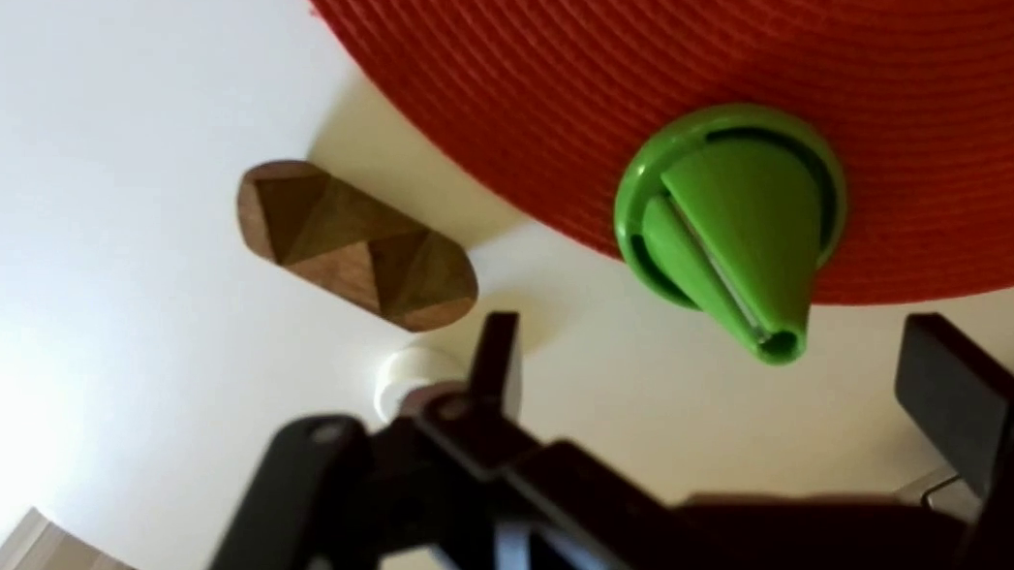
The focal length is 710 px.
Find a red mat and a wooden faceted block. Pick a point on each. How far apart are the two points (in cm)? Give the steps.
Red mat: at (502, 34), depth ~ 19.8 cm
Wooden faceted block: at (356, 245), depth ~ 20.8 cm
Difference in the image plane ~ 7.3 cm
Depth difference = 20.8 - 19.8 = 1.0 cm
Straight-line distance = sqrt(difference in the image plane**2 + depth difference**2) = sqrt(7.3**2 + 1.0**2) = 7.4 cm
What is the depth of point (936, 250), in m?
0.239
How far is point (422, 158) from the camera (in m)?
0.219
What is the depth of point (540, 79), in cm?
20.6
